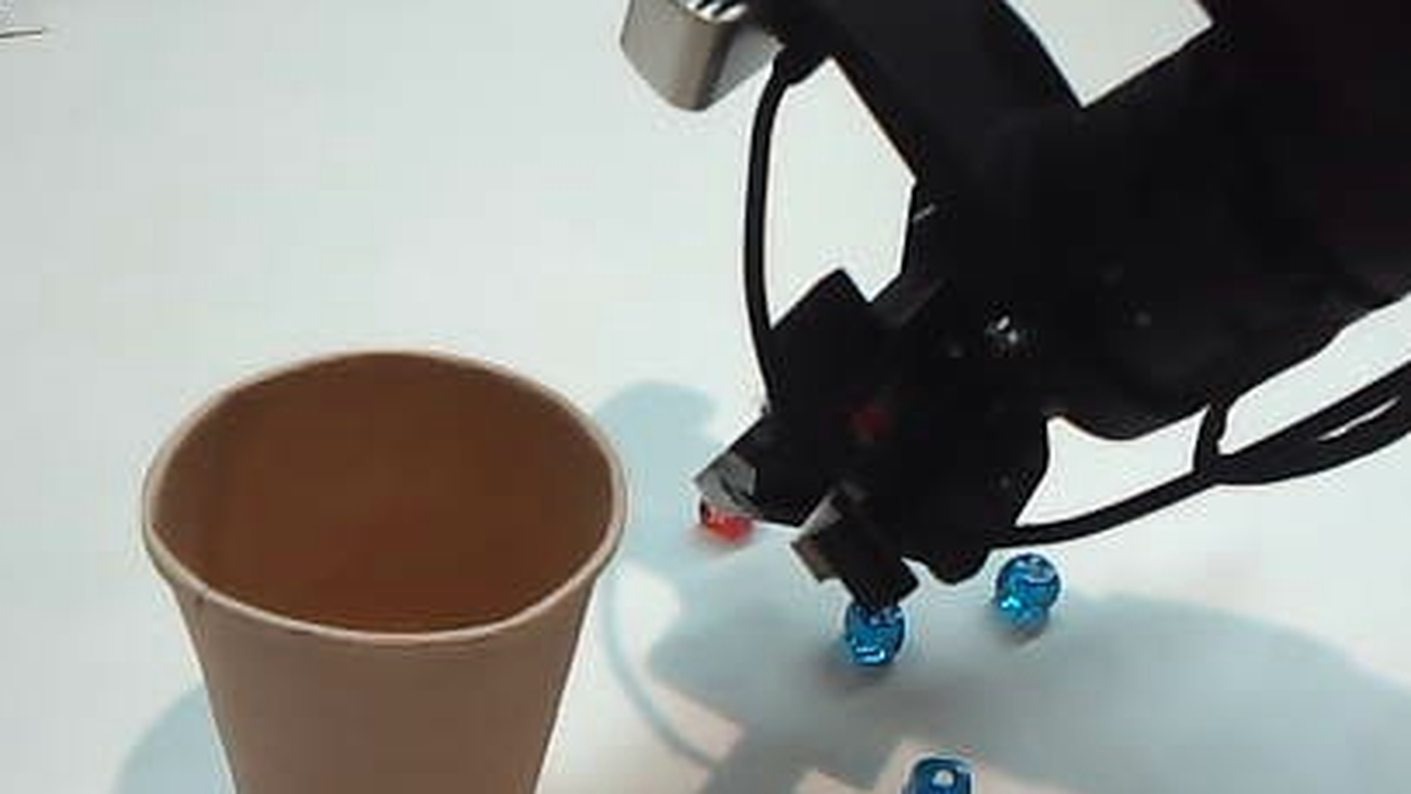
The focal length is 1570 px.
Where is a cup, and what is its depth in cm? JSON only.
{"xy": [386, 525], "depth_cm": 30.3}
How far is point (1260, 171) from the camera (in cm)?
24.7
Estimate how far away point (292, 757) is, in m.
0.254
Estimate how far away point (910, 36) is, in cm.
28.0
